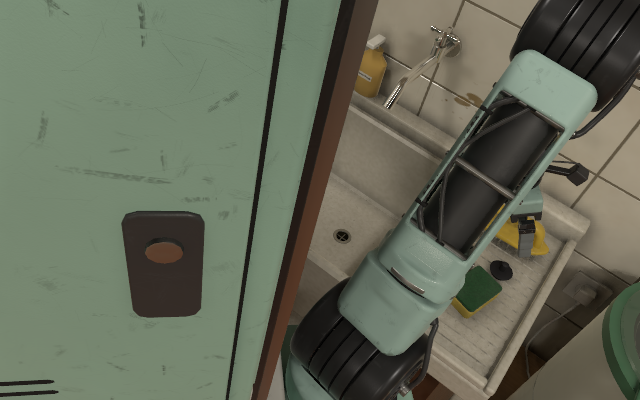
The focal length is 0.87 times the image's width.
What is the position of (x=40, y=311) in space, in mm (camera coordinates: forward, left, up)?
(195, 97, -39)

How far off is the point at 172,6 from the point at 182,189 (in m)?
0.057

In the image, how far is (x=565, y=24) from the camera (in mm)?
460

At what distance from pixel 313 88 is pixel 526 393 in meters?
1.217

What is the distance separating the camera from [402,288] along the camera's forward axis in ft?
1.766

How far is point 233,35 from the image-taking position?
0.403ft

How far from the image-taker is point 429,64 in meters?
1.107

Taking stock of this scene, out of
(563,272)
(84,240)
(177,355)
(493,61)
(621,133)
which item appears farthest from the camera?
(563,272)

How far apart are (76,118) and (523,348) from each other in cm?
157.8

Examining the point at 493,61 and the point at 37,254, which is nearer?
the point at 37,254

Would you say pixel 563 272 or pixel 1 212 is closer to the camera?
pixel 1 212

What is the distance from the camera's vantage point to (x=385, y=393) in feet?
1.818

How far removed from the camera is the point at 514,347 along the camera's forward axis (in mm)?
992

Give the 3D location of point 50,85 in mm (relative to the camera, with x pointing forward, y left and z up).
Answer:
(126, 61, 26)

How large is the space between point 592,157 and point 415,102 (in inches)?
15.84

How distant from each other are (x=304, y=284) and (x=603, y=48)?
775 millimetres

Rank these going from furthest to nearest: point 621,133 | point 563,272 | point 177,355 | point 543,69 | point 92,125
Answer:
point 563,272
point 621,133
point 543,69
point 177,355
point 92,125

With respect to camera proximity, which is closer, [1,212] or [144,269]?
[1,212]

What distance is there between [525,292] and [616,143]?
1.105 feet

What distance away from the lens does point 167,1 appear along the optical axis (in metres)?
0.115

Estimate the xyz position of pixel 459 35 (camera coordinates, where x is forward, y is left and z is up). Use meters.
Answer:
(1.160, -0.289, 0.340)

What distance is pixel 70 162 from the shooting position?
14.5 centimetres

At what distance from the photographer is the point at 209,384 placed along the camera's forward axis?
0.857ft
